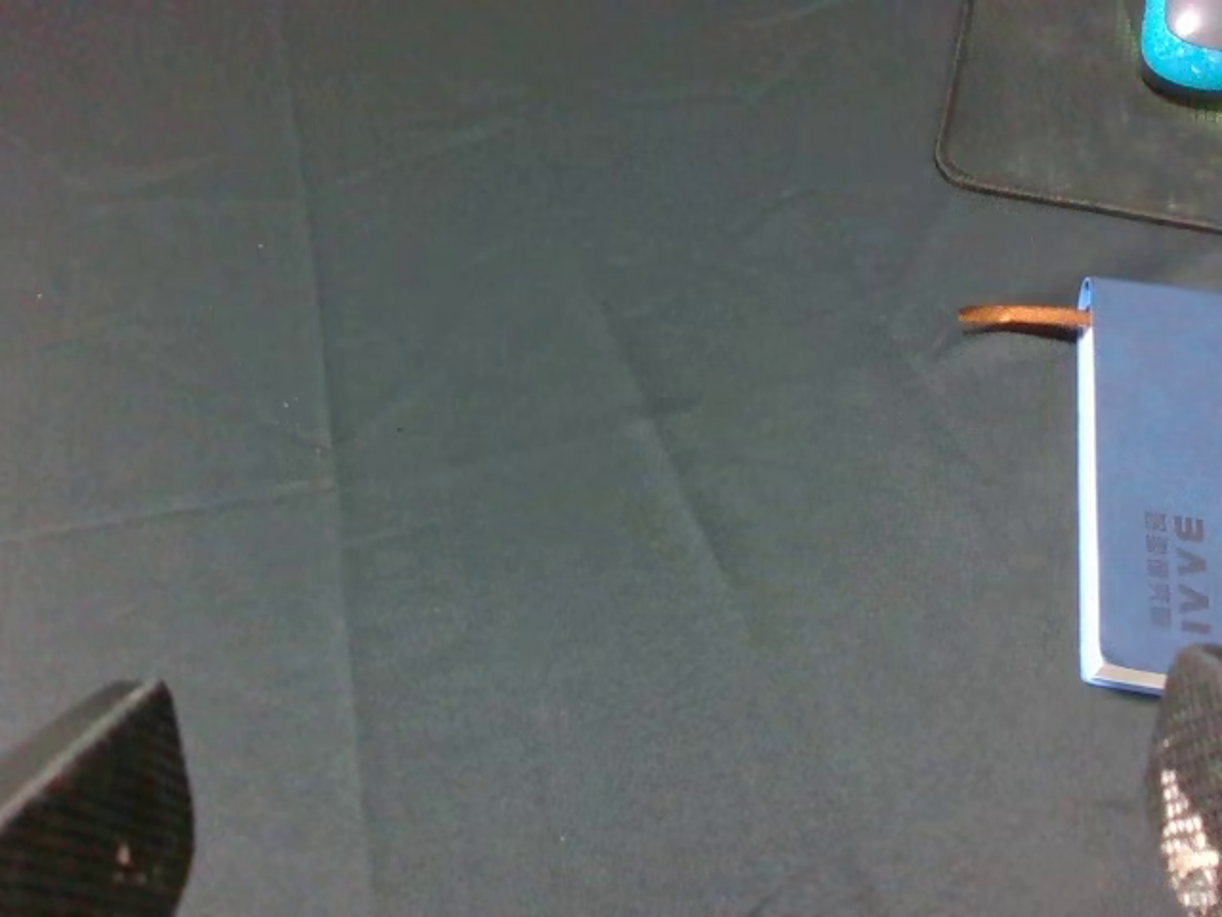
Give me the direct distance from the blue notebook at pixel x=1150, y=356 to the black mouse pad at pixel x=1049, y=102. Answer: Approx. 14.6 cm
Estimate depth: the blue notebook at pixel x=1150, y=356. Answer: Approx. 41.2 cm
